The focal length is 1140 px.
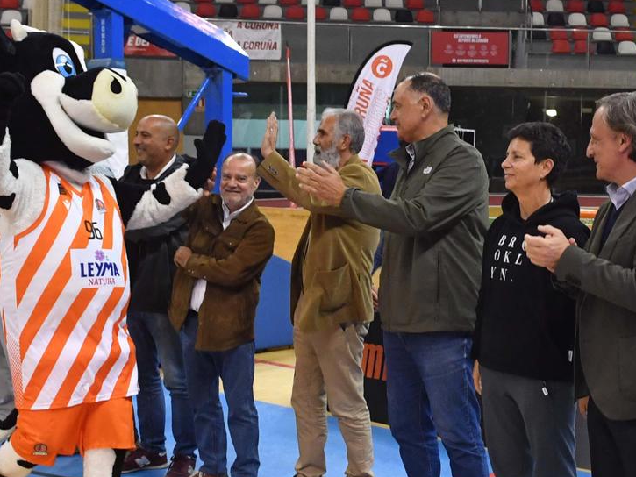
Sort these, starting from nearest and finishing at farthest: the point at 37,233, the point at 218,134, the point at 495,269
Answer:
the point at 495,269 < the point at 37,233 < the point at 218,134

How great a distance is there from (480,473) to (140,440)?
2.49m

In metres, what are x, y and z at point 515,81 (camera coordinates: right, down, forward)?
(3.08, -2.46, 17.77)

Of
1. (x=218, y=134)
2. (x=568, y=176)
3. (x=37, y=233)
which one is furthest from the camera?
(x=568, y=176)

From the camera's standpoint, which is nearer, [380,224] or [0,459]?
[380,224]

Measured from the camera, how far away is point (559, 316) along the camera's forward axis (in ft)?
12.1

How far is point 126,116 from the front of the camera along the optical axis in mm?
4816

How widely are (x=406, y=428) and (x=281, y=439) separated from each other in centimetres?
232

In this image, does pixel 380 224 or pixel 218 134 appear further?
pixel 218 134

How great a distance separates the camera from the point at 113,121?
475cm

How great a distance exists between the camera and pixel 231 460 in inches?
244

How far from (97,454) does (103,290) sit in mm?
655

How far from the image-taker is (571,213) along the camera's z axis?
365 centimetres

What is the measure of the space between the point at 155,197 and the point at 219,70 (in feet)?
7.97

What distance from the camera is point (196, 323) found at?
554 centimetres

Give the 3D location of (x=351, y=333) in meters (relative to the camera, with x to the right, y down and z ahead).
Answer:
(0.15, 0.42, 5.06)

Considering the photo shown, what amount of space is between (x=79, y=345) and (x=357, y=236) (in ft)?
3.96

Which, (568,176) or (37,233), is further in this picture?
(568,176)

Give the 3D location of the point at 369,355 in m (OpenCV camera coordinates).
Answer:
(0.31, 0.70, 6.87)

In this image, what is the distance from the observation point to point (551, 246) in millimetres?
3204

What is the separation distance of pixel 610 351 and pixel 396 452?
3237 mm

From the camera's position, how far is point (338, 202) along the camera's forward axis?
13.6 feet

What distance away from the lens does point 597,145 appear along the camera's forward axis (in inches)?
133
